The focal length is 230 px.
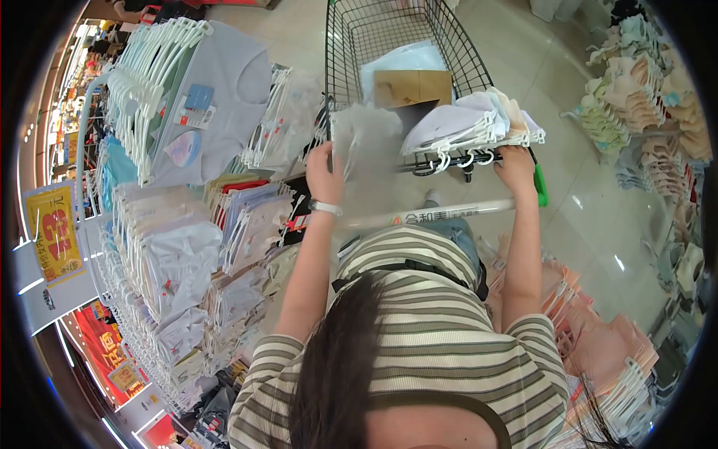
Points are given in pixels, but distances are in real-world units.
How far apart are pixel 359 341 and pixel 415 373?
0.198 feet

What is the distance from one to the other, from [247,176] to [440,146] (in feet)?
2.16

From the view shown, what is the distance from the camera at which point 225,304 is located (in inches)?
30.31

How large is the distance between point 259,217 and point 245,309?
609 mm

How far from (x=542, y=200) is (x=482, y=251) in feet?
3.33

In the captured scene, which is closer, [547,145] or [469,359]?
[469,359]

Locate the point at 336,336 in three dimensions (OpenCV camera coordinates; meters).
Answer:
(-0.030, 0.113, 0.199)

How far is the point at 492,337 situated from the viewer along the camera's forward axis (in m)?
0.20

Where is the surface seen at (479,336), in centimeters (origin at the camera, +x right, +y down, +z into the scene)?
(11.8, 12.4, 19.9)

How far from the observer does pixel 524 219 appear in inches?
13.84

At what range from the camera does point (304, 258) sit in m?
0.41

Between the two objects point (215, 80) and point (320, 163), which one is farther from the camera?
point (320, 163)

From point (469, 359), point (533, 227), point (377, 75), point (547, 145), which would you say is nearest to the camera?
point (469, 359)

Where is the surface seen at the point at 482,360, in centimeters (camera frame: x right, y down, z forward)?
(11.5, 14.1, 17.6)

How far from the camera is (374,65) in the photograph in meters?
0.85

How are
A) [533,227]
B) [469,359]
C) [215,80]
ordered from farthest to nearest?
[533,227]
[215,80]
[469,359]

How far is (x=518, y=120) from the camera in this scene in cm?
35.9

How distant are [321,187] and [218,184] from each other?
408mm

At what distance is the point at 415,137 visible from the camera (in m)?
0.57

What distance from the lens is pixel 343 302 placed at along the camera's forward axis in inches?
9.27

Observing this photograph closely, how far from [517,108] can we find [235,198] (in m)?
0.80

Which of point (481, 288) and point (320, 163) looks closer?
point (481, 288)

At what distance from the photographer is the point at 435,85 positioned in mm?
825
